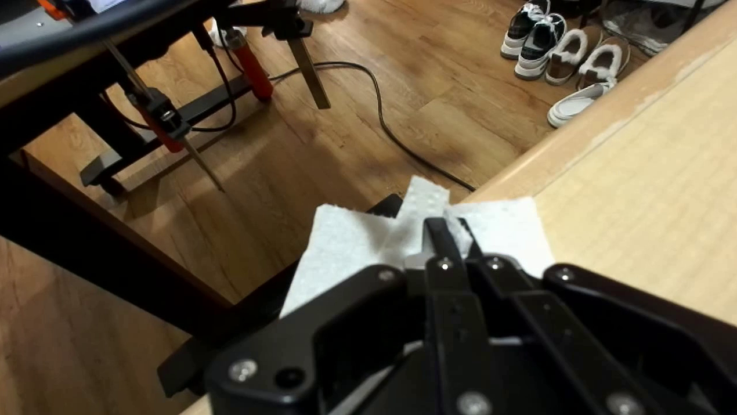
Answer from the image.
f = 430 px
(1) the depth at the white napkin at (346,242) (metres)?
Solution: Close to 0.178m.
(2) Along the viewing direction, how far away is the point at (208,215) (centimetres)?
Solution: Its depth is about 124.5cm.
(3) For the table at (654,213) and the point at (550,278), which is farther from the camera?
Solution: The table at (654,213) lies farther out.
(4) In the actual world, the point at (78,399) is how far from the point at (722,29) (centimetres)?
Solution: About 132.0cm apart.
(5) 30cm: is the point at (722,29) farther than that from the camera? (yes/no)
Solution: No.
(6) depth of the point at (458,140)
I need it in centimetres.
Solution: The depth is 118.9cm.
